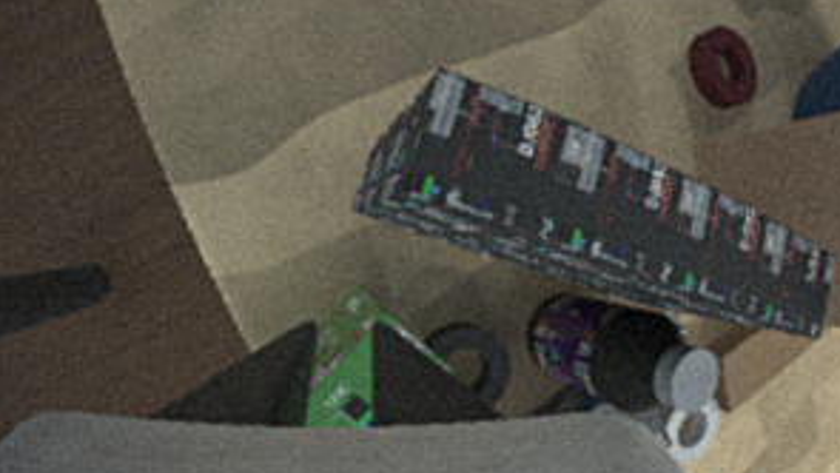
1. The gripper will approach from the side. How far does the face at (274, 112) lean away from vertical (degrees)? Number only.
90
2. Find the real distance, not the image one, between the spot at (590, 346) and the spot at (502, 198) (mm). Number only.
135
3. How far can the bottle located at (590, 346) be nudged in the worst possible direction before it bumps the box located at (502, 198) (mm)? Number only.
6
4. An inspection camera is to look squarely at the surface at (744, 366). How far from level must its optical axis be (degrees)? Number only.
89
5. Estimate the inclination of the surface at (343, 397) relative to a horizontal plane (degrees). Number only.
0
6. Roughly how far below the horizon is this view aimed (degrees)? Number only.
77
